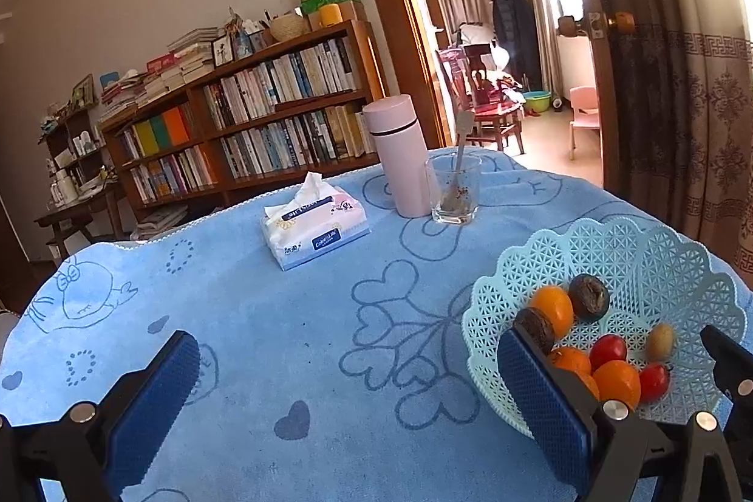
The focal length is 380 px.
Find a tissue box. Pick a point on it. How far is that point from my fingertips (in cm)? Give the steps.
Where the fingertips would meet: at (348, 323), depth ≈ 13.1 cm
Tissue box: at (323, 217), depth ≈ 47.3 cm
Ahead = object depth - fingertip depth = 47.3 - 13.1 = 34.2 cm
Right of the fingertips ≈ -3.2 cm
Down from the fingertips ≈ -4.4 cm
Total distance = √(ahead² + right² + down²) = √(34.2² + (-3.2)² + (-4.4)²) = 34.6 cm
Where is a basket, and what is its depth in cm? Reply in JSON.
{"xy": [657, 275], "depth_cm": 23.1}
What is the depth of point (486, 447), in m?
0.20
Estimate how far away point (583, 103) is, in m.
2.42
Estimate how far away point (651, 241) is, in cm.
24.1
